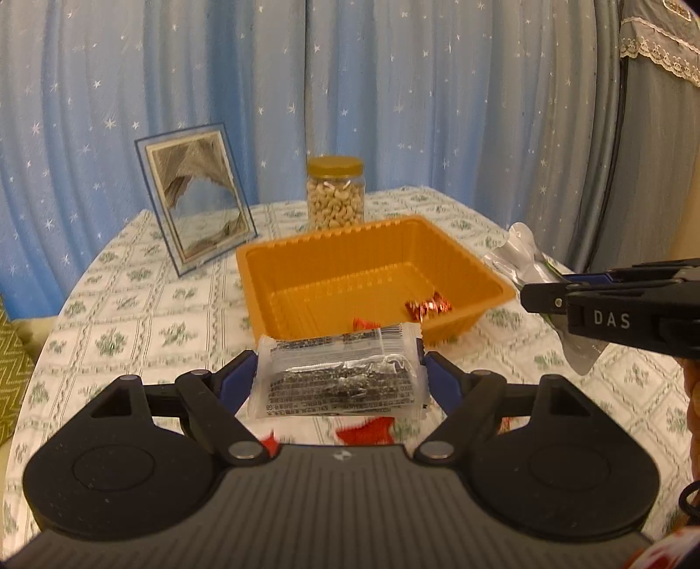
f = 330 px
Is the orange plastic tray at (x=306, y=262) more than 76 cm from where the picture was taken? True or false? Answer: False
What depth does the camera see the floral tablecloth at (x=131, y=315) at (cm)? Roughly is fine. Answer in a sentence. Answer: From the viewpoint of this photo, the floral tablecloth at (x=131, y=315) is 38 cm away.
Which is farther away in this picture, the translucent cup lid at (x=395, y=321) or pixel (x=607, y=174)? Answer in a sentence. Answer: I can't see the translucent cup lid here.
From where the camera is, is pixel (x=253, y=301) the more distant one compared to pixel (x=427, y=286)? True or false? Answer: False
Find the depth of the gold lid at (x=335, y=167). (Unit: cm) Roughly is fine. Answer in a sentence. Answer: The image puts the gold lid at (x=335, y=167) at a depth of 49 cm.
